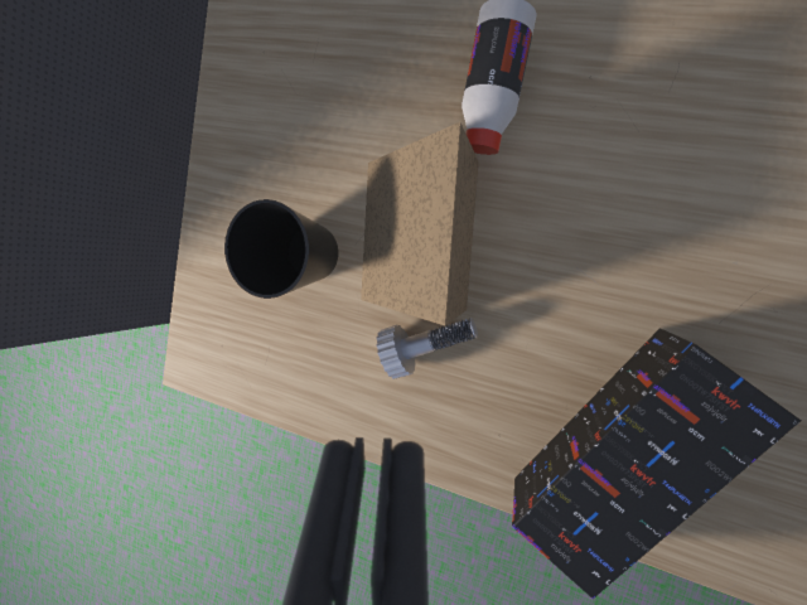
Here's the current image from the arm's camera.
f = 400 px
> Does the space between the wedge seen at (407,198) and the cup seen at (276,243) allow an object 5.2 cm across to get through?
No
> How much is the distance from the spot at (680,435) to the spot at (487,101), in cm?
27.7
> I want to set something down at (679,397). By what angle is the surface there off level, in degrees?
0
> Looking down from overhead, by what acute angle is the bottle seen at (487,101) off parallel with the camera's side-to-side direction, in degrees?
79
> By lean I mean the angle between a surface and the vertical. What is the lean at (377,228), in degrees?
46
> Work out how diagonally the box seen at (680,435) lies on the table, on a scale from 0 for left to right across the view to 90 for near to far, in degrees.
53
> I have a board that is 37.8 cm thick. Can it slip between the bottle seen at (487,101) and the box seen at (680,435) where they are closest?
No
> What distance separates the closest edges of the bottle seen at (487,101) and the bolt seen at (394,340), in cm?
14.2
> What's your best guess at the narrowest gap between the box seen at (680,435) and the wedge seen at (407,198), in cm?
13.2
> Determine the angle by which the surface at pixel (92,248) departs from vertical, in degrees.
0
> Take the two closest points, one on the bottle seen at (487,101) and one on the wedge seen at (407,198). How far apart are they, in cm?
0.5
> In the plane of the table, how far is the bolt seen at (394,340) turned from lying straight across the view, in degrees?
20
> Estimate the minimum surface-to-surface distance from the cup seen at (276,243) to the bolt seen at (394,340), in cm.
7.7
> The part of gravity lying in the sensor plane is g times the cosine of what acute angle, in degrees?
72
